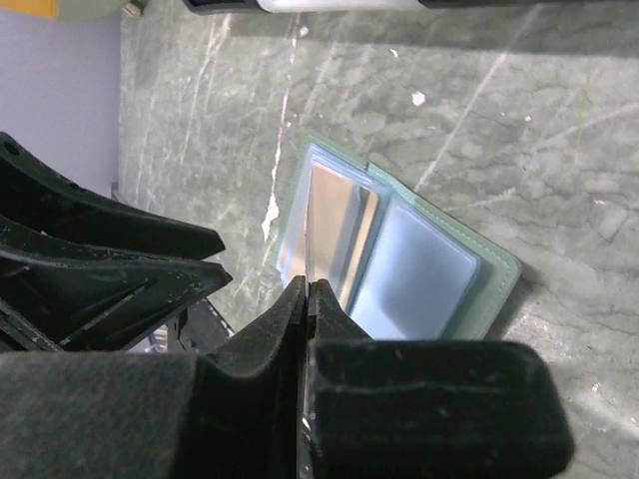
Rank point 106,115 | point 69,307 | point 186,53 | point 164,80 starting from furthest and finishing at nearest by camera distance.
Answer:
point 106,115 → point 164,80 → point 186,53 → point 69,307

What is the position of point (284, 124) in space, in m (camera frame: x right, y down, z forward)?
(-0.031, -0.081, 0.281)

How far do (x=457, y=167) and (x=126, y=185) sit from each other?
2.043ft

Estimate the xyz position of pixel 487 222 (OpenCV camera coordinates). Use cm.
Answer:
(6.8, -0.6, 16.7)

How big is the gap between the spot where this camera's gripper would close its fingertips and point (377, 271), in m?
0.064

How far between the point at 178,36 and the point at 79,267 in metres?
0.348

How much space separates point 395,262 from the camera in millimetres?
197

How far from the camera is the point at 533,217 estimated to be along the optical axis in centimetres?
15.2

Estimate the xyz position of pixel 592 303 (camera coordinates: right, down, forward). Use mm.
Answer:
(94, 24, 138)

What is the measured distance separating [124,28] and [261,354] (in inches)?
27.37

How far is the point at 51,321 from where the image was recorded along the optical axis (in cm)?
18.1

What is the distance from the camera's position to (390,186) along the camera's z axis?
0.680 feet

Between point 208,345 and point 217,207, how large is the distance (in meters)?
0.147

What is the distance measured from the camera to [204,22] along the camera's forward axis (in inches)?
14.81

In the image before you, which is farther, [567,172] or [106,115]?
[106,115]

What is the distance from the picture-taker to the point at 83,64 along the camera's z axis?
0.620m

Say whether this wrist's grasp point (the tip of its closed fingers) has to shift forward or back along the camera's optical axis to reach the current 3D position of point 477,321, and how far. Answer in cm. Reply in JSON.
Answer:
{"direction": "forward", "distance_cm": 2.3}

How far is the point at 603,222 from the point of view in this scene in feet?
0.440

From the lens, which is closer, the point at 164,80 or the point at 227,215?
the point at 227,215

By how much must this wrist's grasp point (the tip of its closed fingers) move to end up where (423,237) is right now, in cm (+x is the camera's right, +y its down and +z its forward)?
(4.9, -1.7, 3.7)

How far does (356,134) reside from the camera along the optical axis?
224 mm

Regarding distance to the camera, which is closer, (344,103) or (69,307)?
(69,307)

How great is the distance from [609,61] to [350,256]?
0.457 ft

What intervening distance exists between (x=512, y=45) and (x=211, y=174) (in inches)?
11.66

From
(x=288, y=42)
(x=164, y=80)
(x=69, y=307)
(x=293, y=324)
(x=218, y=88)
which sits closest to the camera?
(x=293, y=324)

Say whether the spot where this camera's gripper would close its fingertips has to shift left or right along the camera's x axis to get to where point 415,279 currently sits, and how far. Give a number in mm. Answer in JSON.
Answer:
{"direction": "right", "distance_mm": 46}

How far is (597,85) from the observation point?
133 millimetres
